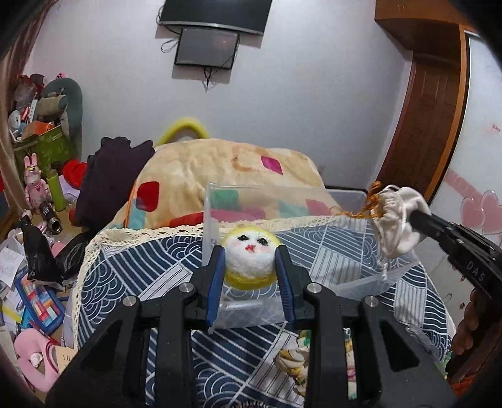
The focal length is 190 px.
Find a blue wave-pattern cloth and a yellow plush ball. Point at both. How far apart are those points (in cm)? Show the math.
Blue wave-pattern cloth: pixel (234, 367), depth ~ 13.2 cm
Yellow plush ball: pixel (250, 247), depth ~ 12.2 cm
Difference across the image ~ 12.7 cm
Depth difference = 13.2 - 12.2 = 1.0 cm
Total distance = sqrt(difference across the image**2 + depth difference**2) = sqrt(12.7**2 + 1.0**2) = 12.7 cm
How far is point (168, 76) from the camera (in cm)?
102.8
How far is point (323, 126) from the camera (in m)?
1.545
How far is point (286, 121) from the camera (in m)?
1.453
